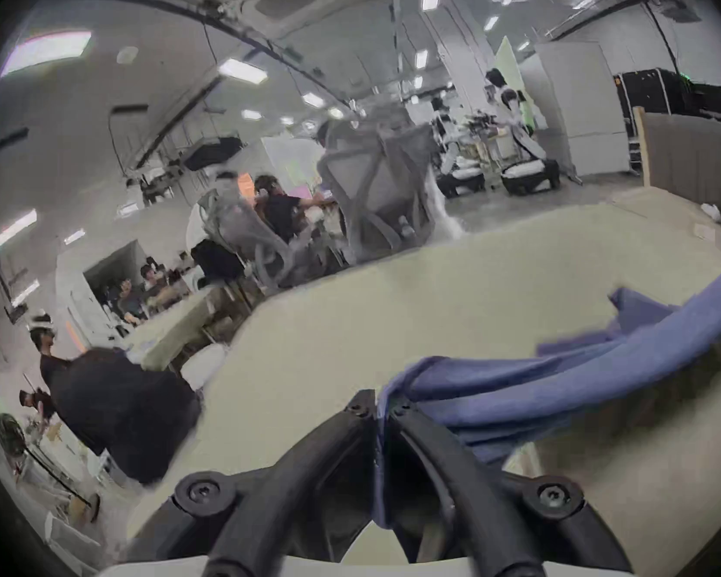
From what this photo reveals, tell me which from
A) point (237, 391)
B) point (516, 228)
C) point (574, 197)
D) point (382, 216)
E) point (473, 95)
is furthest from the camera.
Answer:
point (473, 95)

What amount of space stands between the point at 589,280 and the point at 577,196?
2315 millimetres

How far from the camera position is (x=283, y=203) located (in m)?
1.518

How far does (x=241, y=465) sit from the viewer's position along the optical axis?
36.9 cm

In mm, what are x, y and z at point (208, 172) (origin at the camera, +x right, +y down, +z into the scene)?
(-4508, -3377, 5883)

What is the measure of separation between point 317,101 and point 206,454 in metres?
7.710

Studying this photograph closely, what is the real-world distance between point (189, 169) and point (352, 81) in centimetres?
521.3

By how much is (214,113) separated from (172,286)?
5887 millimetres

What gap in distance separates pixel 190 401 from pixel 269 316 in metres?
0.473

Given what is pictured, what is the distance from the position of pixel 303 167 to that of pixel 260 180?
5713 mm

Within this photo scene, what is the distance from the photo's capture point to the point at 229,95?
14.974ft

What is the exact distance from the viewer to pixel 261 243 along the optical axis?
1320 millimetres

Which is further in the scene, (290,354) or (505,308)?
(290,354)

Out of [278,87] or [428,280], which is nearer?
[428,280]

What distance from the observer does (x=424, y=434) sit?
74mm

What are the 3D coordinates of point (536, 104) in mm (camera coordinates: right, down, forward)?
(2271, -2453, 2085)

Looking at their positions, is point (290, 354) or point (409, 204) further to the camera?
point (409, 204)

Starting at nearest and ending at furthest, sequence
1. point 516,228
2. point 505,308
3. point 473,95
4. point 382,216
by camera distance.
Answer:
1. point 505,308
2. point 516,228
3. point 382,216
4. point 473,95

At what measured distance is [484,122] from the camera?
2091 millimetres

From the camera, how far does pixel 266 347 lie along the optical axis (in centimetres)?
75.1

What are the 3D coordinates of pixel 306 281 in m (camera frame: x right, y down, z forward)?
(-0.332, -0.043, 1.509)

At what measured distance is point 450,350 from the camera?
1.431ft

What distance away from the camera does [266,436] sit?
42.0 cm
